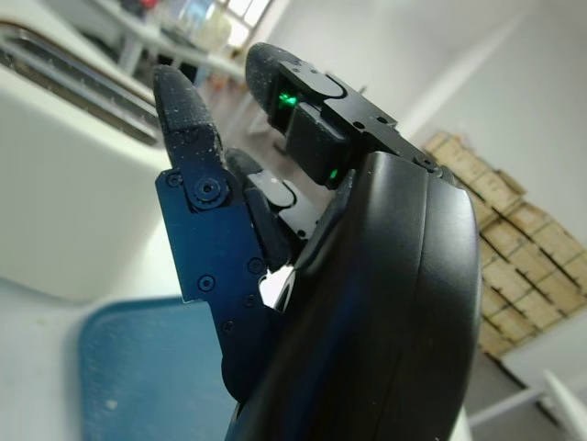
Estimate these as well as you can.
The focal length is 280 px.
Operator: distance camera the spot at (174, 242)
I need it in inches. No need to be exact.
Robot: Around 3 in.
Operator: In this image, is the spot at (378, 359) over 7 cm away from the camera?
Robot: no
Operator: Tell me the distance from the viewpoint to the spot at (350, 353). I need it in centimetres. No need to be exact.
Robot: It's about 5 cm away.
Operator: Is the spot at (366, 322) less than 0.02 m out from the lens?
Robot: no
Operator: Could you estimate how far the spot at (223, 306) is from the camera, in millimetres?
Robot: Estimated at 68 mm.
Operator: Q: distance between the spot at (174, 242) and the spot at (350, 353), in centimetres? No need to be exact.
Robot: 5 cm or so.
